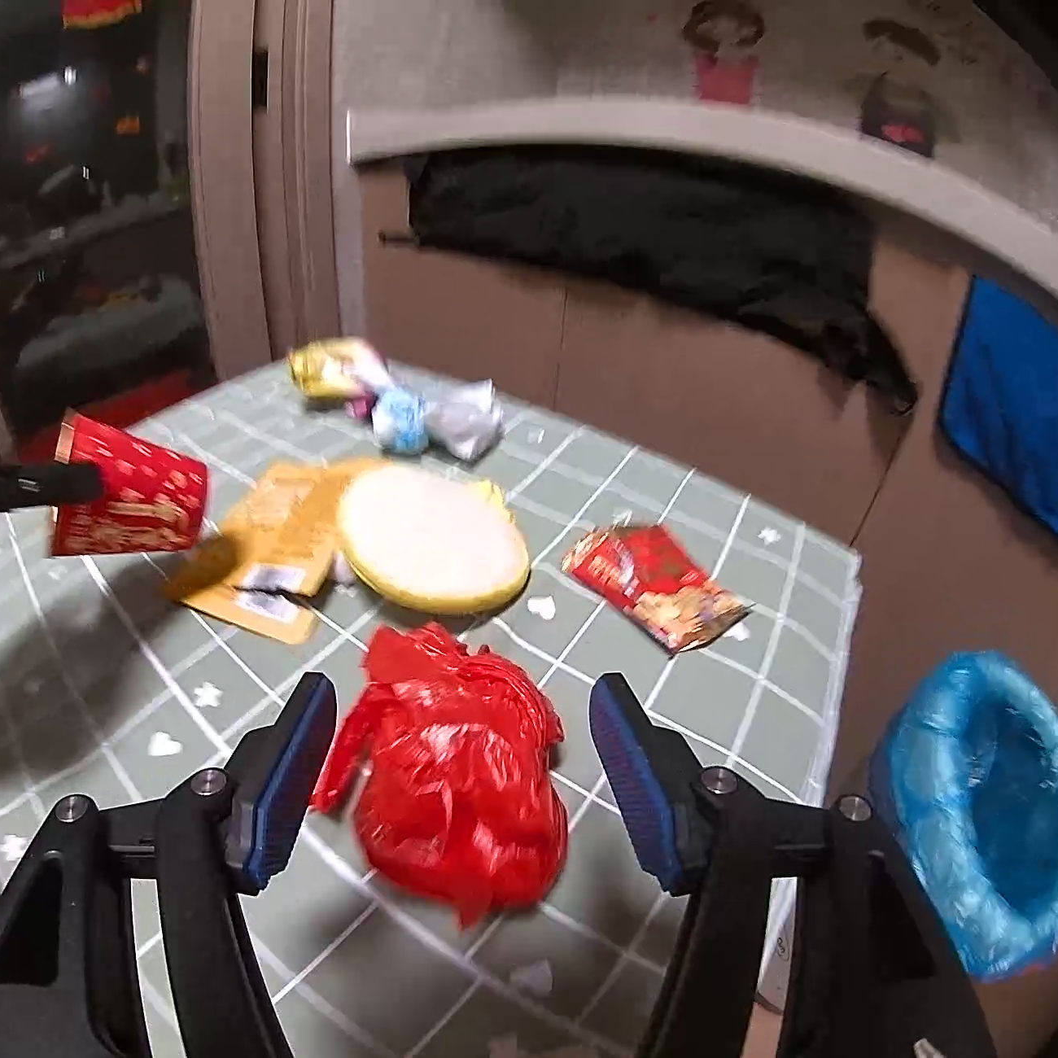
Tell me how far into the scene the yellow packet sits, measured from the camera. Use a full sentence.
Seen from the camera, the yellow packet lies at a depth of 28.4 cm.
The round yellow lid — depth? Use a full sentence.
In this image, the depth of the round yellow lid is roughly 24.7 cm.
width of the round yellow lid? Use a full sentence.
Measured across, the round yellow lid comes to 10.3 cm.
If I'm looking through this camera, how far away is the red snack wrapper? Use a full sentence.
The camera is separated from the red snack wrapper by 25.3 cm.
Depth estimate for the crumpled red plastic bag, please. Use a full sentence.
From where the picture was taken, the crumpled red plastic bag is about 13.4 cm away.
